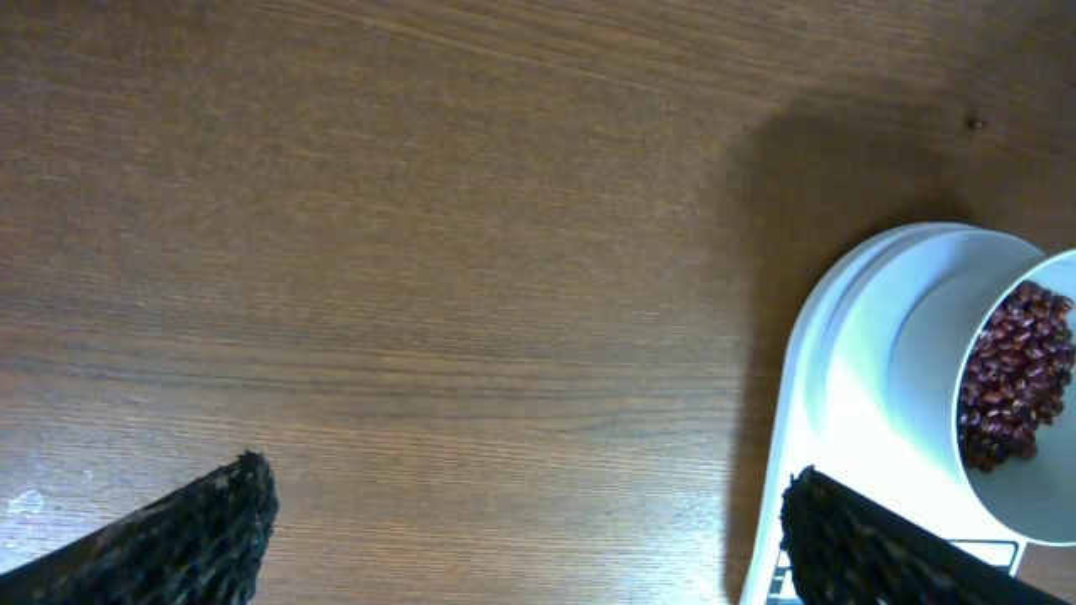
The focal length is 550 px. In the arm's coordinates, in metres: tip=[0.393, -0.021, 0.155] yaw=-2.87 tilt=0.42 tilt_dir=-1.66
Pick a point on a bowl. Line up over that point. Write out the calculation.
Bowl: pixel (1026, 493)
Going straight down, the gripper lands at: (482, 351)
Error right in the picture ≈ 0.241 m
Error up in the picture ≈ -0.060 m
Picture right, in the arm's axes = (cos(yaw), sin(yaw)) = (cos(-2.87), sin(-2.87)) = (-0.963, -0.268)
Picture up, in the arm's axes = (-sin(yaw), cos(yaw)) = (0.268, -0.963)
Move = error right · picture right + error up · picture up = 0.241 · (-0.963, -0.268) + (-0.060) · (0.268, -0.963) = (-0.248, -0.007) m
Goal = tip + move = (0.393, -0.021) + (-0.248, -0.007) = (0.145, -0.028) m
Distance to move = √((-0.248)² + (-0.007)²) = 0.248 m
Lined up to begin with (within 0.02 m)? 0.248 ≥ 0.02, so no
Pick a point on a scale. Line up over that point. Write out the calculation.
Scale: pixel (834, 434)
Going straight down, the gripper lands at: (482, 351)
Error right in the picture ≈ 0.161 m
Error up in the picture ≈ -0.037 m
Picture right, in the arm's axes = (cos(yaw), sin(yaw)) = (cos(-2.87), sin(-2.87)) = (-0.963, -0.268)
Picture up, in the arm's axes = (-sin(yaw), cos(yaw)) = (0.268, -0.963)
Move = error right · picture right + error up · picture up = 0.161 · (-0.963, -0.268) + (-0.037) · (0.268, -0.963) = (-0.165, -0.008) m
Goal = tip + move = (0.393, -0.021) + (-0.165, -0.008) = (0.228, -0.029) m
Distance to move = √((-0.165)² + (-0.008)²) = 0.165 m
Lined up to begin with (within 0.02 m)? 0.165 ≥ 0.02, so no
